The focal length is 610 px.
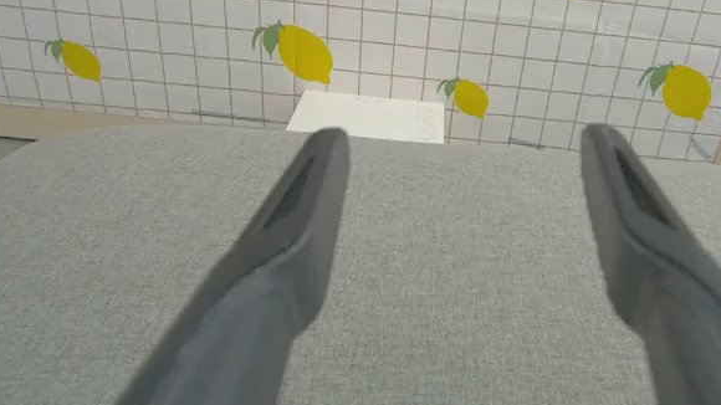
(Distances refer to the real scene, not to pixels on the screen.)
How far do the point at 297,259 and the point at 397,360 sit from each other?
0.639ft

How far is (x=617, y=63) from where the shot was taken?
0.869 metres

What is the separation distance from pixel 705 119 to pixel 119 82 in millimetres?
934

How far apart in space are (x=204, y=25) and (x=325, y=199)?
0.884 meters

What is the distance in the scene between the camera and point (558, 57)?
0.875 meters

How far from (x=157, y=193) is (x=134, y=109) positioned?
2.258ft

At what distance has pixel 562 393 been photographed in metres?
0.257

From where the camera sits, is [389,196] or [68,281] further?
[389,196]

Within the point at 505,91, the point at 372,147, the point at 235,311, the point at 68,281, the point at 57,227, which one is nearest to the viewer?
the point at 235,311

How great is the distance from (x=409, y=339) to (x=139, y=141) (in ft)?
0.854

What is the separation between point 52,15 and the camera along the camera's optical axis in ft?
3.045

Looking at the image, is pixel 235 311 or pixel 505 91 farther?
pixel 505 91

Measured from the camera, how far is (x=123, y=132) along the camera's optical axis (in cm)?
46.0

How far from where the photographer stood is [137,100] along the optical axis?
1.003 metres

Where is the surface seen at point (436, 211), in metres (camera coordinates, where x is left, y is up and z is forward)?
(-0.044, -0.005, 0.358)

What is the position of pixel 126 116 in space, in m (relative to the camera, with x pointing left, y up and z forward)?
(0.375, 0.143, 1.019)

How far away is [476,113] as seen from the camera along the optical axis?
949 mm

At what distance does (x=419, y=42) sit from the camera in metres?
0.887

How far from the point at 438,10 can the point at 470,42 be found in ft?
0.230

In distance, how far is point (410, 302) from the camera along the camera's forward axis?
0.299 meters

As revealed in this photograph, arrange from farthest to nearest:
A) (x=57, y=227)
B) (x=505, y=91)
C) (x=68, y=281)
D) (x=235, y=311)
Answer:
(x=505, y=91) → (x=57, y=227) → (x=68, y=281) → (x=235, y=311)

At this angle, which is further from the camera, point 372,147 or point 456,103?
point 456,103

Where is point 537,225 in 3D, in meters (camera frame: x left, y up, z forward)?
(-0.102, -0.013, 0.349)
